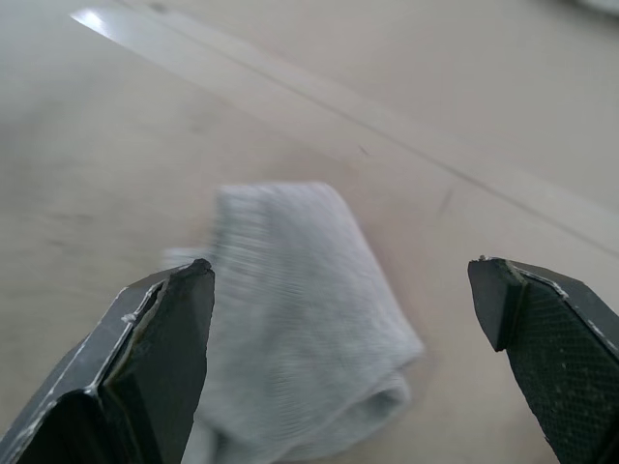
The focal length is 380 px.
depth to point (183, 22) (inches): 12.0
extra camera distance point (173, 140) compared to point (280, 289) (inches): 3.0
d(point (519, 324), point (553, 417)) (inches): 0.7
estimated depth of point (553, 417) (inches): 2.8
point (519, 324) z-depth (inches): 3.3
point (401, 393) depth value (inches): 5.7
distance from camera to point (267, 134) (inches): 9.1
